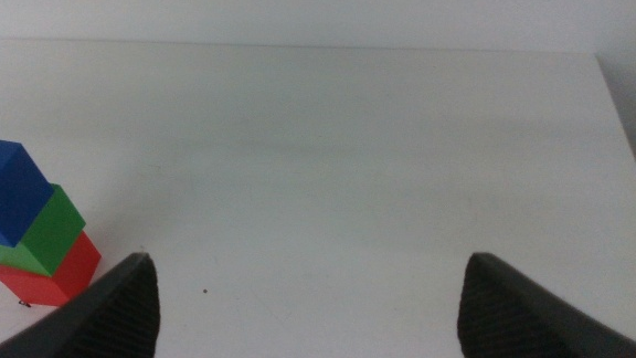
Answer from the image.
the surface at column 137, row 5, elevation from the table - 54 mm.
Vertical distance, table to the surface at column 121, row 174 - 0 mm.
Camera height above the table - 366 mm.
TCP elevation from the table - 257 mm.
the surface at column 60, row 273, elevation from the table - 49 mm.
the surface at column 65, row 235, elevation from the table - 69 mm.
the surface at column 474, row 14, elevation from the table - 48 mm.
